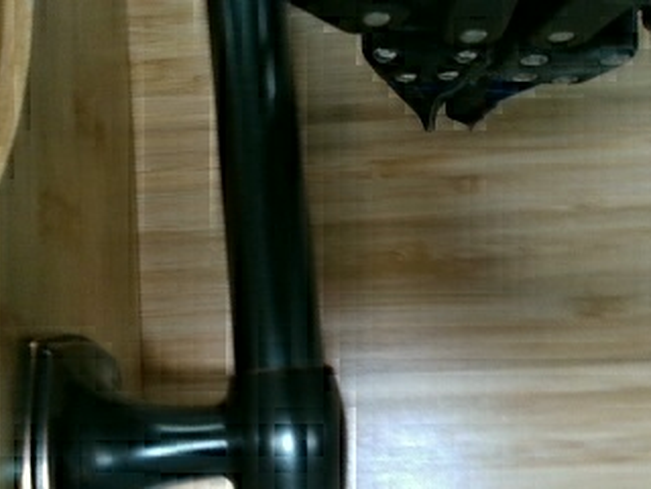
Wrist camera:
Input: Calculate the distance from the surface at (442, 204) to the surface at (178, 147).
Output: 9.6 cm
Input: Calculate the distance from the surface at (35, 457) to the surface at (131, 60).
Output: 15.7 cm
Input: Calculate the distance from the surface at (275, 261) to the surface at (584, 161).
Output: 12.6 cm
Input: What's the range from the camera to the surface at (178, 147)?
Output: 22.5 cm
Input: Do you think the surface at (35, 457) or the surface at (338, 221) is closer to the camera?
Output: the surface at (35, 457)
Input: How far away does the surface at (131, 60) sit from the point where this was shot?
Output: 23.4 cm
